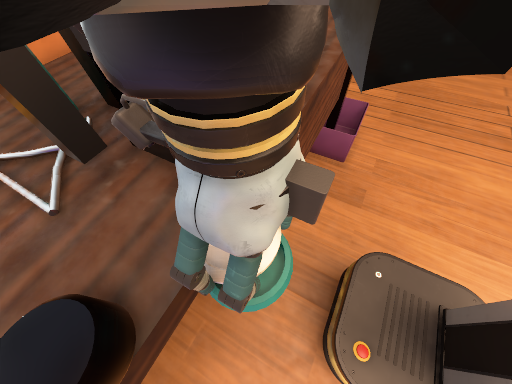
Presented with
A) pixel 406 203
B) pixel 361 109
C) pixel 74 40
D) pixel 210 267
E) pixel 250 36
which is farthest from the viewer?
pixel 361 109

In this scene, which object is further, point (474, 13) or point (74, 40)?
point (74, 40)

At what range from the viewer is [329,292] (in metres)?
0.935

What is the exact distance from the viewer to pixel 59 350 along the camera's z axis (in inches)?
6.30

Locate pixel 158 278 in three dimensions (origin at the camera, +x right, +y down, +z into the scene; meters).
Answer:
(-0.112, 0.100, 0.245)

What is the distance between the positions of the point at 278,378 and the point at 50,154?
3.155ft

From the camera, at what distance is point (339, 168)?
52.39 inches

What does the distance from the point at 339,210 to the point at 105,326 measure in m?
1.146

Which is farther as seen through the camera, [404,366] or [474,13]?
[404,366]

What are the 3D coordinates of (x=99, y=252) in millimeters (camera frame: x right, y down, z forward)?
(-196, 76, 266)

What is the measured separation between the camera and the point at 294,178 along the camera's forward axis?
0.318 feet

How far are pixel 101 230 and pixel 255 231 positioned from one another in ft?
0.901

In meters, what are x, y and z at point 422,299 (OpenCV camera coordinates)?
(0.540, 0.349, 0.689)

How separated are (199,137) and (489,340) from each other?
2.577 feet

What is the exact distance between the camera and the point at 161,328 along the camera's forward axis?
23.3 cm

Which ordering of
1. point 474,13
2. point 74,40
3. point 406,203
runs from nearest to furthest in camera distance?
1. point 474,13
2. point 74,40
3. point 406,203

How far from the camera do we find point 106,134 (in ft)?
1.298

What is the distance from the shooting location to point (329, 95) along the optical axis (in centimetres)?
92.4

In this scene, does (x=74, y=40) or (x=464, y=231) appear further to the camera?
(x=464, y=231)

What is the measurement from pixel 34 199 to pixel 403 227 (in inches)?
52.87

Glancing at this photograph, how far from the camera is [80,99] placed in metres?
0.468

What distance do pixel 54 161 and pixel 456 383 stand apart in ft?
3.286

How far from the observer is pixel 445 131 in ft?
4.853
